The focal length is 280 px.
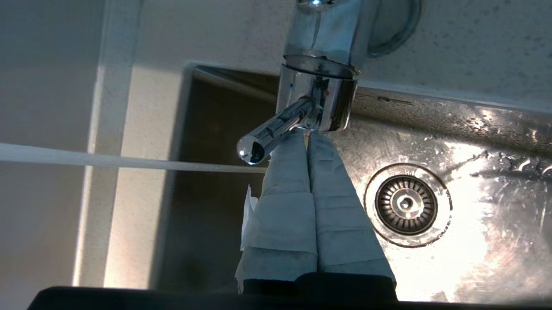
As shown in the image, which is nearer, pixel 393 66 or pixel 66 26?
pixel 393 66

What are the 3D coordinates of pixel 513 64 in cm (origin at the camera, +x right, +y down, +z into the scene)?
(12.9, -5.0, 15.0)

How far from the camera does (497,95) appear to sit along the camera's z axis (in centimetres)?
15.4

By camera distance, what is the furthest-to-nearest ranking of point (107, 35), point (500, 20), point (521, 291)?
point (107, 35), point (521, 291), point (500, 20)

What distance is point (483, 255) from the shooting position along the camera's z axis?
33.7 centimetres

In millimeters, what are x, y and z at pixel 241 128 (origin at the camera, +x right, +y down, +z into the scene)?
(-57, -43, 445)

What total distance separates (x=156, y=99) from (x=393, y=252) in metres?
0.41

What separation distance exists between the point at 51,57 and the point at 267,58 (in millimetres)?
332

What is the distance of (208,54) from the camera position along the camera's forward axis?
1.047 feet

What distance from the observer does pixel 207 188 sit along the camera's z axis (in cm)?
43.3

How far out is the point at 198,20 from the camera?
1.083 ft

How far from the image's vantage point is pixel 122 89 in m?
0.44

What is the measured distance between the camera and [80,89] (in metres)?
0.42

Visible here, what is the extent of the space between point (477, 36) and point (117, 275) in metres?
0.57

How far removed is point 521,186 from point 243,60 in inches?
13.46

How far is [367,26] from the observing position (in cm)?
14.6

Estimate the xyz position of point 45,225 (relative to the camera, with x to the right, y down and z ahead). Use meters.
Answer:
(-0.366, 0.111, 0.439)

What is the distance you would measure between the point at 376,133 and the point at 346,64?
301 mm

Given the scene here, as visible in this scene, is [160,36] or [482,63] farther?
[160,36]

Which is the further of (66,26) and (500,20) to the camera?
(66,26)

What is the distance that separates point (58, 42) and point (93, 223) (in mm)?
289

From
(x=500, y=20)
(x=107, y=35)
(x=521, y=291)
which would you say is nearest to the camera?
(x=500, y=20)

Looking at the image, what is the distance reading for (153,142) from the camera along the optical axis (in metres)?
0.40
